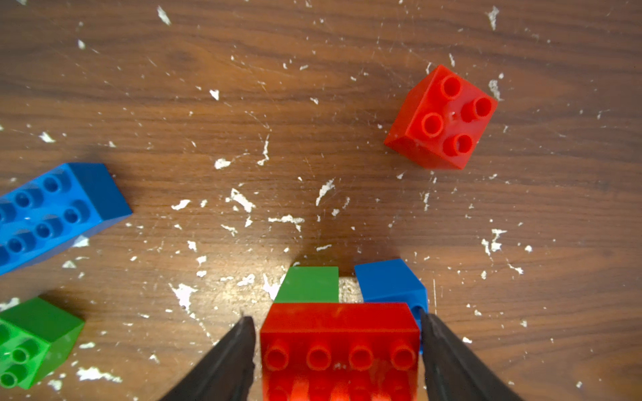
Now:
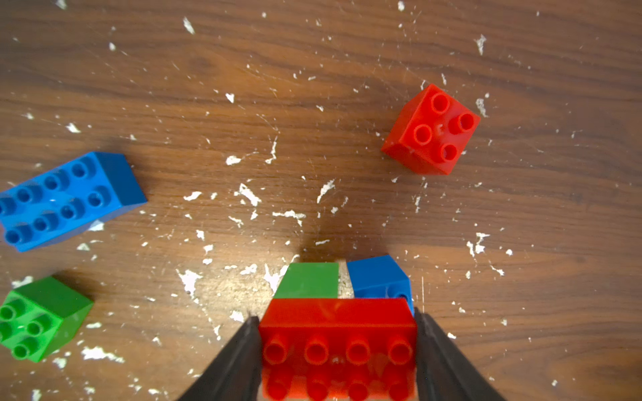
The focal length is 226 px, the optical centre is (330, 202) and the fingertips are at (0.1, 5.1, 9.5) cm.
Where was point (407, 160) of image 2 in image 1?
[413, 154]
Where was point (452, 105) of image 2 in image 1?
[465, 89]
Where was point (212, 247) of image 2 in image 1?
[205, 259]
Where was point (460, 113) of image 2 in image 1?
[475, 97]
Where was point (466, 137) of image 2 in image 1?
[482, 125]
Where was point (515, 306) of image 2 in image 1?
[535, 306]
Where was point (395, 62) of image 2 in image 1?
[396, 44]
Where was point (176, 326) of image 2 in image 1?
[173, 342]
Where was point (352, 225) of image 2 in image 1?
[355, 228]
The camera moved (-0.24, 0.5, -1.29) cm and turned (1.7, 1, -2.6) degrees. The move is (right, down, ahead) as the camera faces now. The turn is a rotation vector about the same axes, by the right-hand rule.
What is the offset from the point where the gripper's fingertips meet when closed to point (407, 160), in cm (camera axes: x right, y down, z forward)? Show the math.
Match in image 1: (413, 154)
Lens distortion: small
Without the rotation = (413, 154) rotated by (-1.7, -1, 2.6) degrees = (410, 165)
Shift in y = 165 - 160 = 5 px, too small to triangulate
Estimated depth ~ 13.6 cm
Right of the camera ~ 4.6 cm
Down from the camera ~ -2.3 cm
Offset = (right, down, depth) - fingertips = (4.6, -2.3, 13.6) - (0.1, 5.1, 9.5) = (4.5, -7.4, 4.1) cm
If I closed now, would that point be between the fingertips? no
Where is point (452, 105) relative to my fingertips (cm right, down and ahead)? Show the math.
Match in image 1: (465, 89)
Lens distortion: small
Without the rotation = (465, 89) rotated by (-1.7, -1, 2.6) degrees = (463, 104)
Shift in x = 463 - 452 = 11 px
Pixels from centre = 463 - 330 = 133 px
Depth = (focal length * move right - pixels from centre * move ahead) / shift = (226 * (-0.24) - 133 * (-1.29)) / 11 = (-54.24 - (-171.57)) / 11 = 117.33 / 11 = 10.7 cm
Right of the camera ~ 5.7 cm
Down from the camera ~ -4.3 cm
Offset = (right, down, depth) - fingertips = (5.7, -4.3, 10.7) - (0.1, 5.1, 9.5) = (5.6, -9.4, 1.2) cm
If I closed now, would that point be between the fingertips? no
